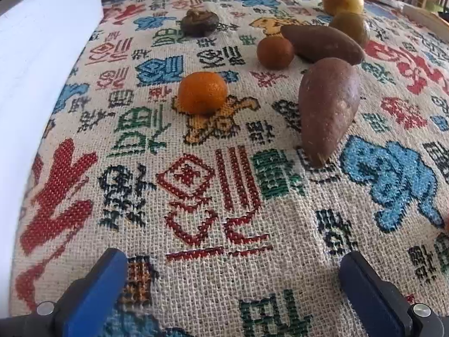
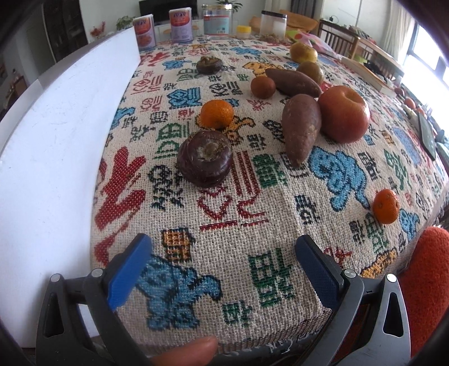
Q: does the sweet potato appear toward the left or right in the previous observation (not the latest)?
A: right
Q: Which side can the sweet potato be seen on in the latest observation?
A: right
